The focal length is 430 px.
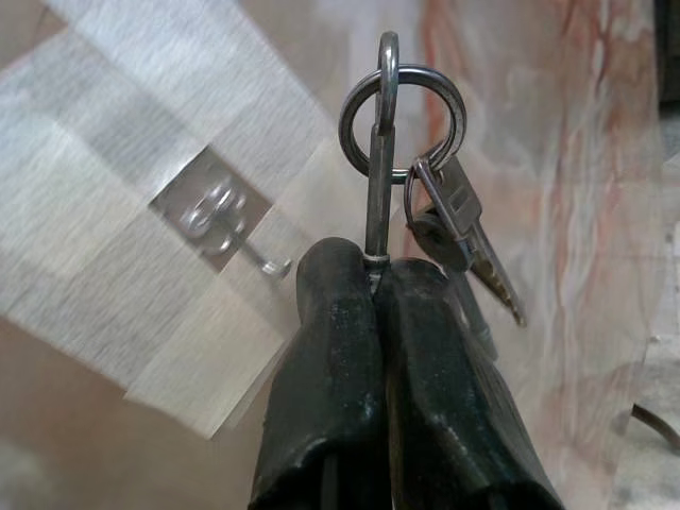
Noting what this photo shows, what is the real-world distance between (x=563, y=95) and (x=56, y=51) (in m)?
0.28

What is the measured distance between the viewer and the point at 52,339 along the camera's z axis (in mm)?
89

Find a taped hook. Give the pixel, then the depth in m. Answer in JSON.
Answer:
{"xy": [223, 217], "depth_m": 0.113}

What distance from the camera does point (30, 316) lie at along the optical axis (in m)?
0.09

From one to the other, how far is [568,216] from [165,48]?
0.30 metres

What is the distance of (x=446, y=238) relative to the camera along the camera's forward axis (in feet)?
0.36

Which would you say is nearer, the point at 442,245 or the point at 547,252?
the point at 442,245

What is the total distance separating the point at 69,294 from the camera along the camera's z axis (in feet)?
0.30

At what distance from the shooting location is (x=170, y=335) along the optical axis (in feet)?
0.35

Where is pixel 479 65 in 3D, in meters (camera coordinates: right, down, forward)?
(0.064, -0.087, 0.198)

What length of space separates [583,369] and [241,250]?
0.39 metres

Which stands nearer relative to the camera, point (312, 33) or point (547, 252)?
point (312, 33)

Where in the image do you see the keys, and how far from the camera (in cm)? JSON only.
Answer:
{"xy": [463, 213], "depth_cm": 10.7}

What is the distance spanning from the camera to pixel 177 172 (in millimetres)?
104

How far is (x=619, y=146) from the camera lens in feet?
1.28

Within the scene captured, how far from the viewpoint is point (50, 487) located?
0.09m

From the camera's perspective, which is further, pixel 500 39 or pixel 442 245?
pixel 500 39

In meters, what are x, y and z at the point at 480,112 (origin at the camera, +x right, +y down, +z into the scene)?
(0.066, -0.067, 0.203)

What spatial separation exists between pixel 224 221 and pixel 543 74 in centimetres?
22.2
